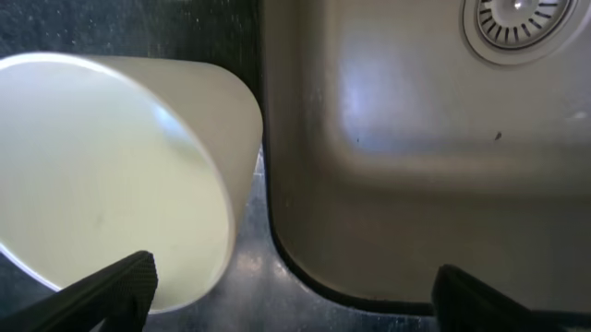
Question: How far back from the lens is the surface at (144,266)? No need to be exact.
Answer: It's 9 centimetres away.

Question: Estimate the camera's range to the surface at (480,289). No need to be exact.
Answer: Its depth is about 8 centimetres.

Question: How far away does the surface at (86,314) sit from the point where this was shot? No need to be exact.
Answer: It's roughly 7 centimetres from the lens.

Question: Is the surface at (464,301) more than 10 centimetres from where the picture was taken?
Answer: Nope.

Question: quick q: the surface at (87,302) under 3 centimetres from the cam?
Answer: Nope.

